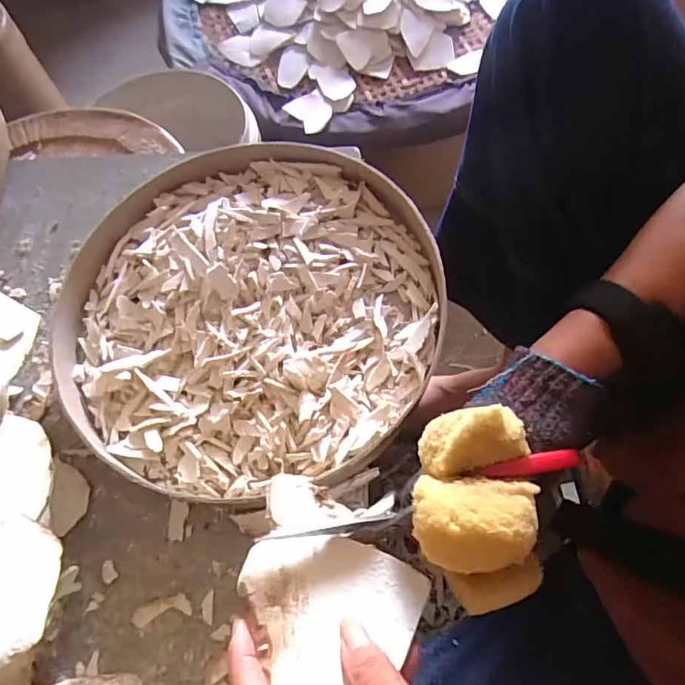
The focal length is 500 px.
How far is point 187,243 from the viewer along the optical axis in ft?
1.360

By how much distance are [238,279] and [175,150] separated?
20.7cm

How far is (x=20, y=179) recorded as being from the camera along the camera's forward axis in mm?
494

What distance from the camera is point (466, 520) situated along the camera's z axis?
23.5 centimetres

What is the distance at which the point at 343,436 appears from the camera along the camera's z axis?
1.187 ft

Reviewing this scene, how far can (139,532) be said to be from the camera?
378 millimetres

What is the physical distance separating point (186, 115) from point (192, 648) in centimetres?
81.6

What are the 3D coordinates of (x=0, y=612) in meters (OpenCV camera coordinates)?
(-0.184, 0.143, 0.290)

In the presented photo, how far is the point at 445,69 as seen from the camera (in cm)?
80.7

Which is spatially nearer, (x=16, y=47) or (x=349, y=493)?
(x=349, y=493)

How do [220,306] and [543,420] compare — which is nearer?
[543,420]

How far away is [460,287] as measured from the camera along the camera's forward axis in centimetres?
48.3

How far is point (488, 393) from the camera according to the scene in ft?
1.001

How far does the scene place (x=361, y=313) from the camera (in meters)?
0.402

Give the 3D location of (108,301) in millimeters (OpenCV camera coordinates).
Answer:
(-196, -36, 424)

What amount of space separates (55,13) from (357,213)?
1.358m

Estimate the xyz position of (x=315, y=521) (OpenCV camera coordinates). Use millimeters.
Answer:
(-15, 101, 298)

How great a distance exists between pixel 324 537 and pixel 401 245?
0.241m

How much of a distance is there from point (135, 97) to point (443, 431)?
2.754 ft

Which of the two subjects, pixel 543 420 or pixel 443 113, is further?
pixel 443 113

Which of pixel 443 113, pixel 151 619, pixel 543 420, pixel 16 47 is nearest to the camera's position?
pixel 543 420

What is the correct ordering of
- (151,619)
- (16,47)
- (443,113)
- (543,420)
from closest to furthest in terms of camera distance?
1. (543,420)
2. (151,619)
3. (443,113)
4. (16,47)

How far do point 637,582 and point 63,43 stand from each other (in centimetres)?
173.5
